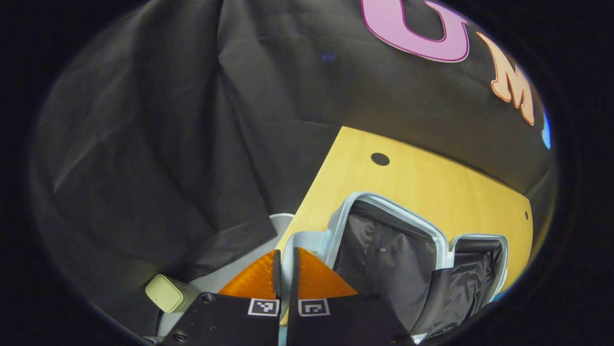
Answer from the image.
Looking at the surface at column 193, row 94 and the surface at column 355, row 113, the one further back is the surface at column 355, row 113.
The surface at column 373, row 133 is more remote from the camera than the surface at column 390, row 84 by 16 centimeters.
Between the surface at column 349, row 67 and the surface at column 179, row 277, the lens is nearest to the surface at column 349, row 67.
